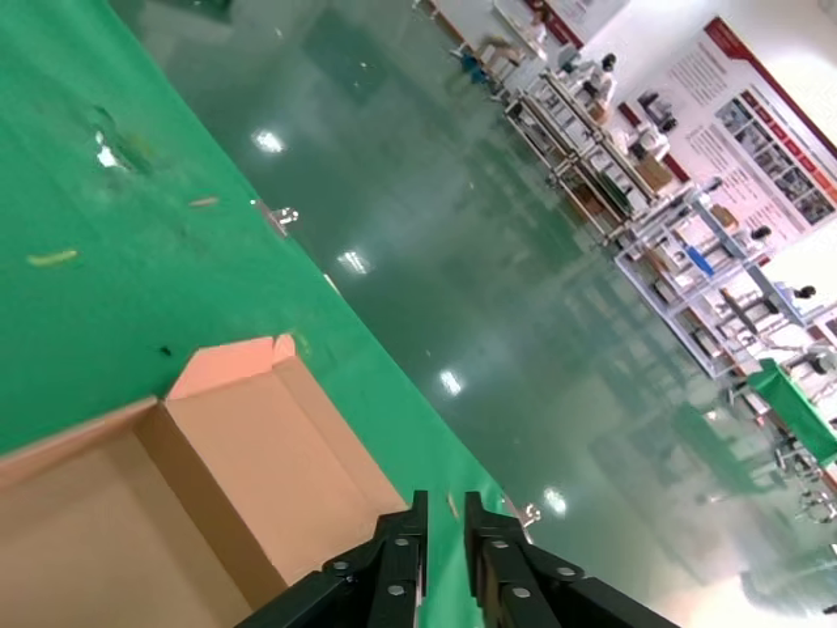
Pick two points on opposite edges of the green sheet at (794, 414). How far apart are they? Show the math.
Real span ≈ 32.7 cm
Edges: (785, 423), (808, 402)
Apparent span = √((808 - 785)² + (423 - 402)²) = 31 px
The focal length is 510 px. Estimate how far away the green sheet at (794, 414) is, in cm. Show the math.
Distance from the camera = focal length · real span / apparent span = 510 · 32.7 / 31 = 538.0 cm
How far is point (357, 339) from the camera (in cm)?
76.9
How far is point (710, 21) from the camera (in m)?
5.776
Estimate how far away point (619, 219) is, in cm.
606.4
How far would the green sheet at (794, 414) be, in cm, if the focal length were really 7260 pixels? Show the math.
Distance from the camera = focal length · real span / apparent span = 7260 · 32.7 / 31 = 7658.1 cm
